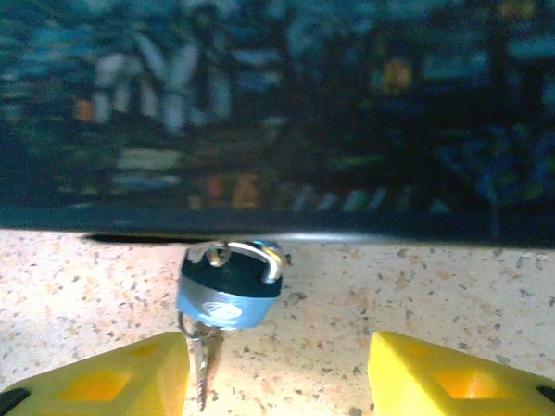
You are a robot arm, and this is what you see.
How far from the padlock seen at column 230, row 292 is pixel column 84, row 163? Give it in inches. 2 inches
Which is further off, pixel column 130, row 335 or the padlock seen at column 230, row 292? Pixel column 130, row 335
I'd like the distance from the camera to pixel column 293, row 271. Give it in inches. 4 inches
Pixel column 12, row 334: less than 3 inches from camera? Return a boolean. False
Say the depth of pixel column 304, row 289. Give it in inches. 4 inches
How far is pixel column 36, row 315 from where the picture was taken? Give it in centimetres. 15 centimetres
